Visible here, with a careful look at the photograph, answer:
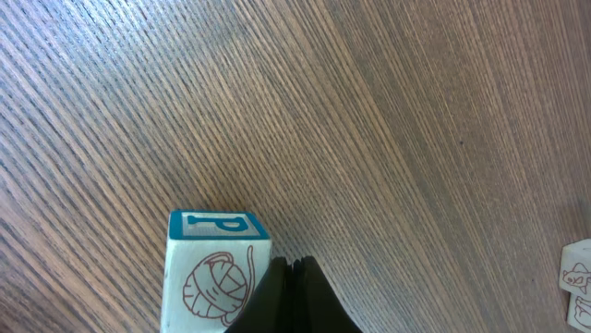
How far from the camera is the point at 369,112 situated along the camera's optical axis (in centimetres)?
12.8

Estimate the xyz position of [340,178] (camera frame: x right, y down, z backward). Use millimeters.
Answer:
(19, 5, -127)

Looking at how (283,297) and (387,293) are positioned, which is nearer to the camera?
(283,297)

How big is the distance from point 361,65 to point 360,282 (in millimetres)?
97

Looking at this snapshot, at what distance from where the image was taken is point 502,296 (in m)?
0.178

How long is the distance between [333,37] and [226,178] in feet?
0.226

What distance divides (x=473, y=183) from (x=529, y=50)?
0.076 m

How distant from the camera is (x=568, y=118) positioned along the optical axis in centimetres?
17.5

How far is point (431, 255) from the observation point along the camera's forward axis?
0.153m

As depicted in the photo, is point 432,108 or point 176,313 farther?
point 432,108

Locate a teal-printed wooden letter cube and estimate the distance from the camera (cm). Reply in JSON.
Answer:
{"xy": [214, 272], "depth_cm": 8.3}

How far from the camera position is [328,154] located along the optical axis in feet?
0.406

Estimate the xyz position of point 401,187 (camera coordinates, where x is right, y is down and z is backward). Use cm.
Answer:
(4.9, 0.9, -13.9)

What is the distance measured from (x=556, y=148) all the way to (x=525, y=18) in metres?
0.078

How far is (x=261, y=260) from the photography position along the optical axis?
3.43 inches

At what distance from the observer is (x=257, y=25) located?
0.107 meters

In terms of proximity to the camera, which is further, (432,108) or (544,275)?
(544,275)

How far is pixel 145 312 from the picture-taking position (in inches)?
4.21
